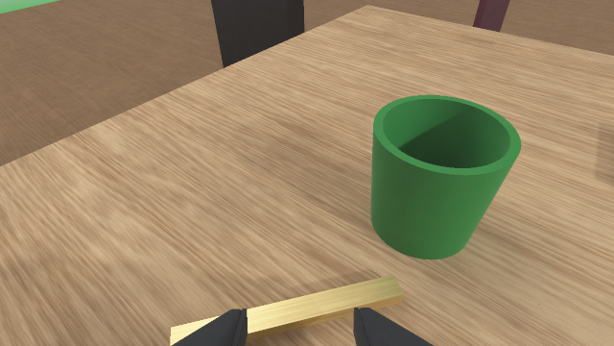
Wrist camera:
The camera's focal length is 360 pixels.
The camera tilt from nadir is 49 deg.
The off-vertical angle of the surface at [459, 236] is 5 deg.
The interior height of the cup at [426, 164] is 6.8 cm.
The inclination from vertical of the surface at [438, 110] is 4 deg.
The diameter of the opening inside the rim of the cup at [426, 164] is 6.4 cm.
